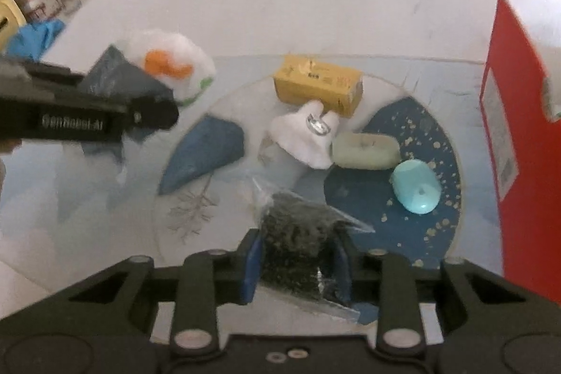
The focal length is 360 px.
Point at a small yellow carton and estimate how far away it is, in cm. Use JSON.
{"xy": [302, 79], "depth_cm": 29.3}
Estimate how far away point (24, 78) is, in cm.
14.9
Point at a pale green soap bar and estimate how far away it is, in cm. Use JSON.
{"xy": [355, 150], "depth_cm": 25.3}
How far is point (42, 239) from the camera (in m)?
0.28
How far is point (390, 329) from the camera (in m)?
0.06
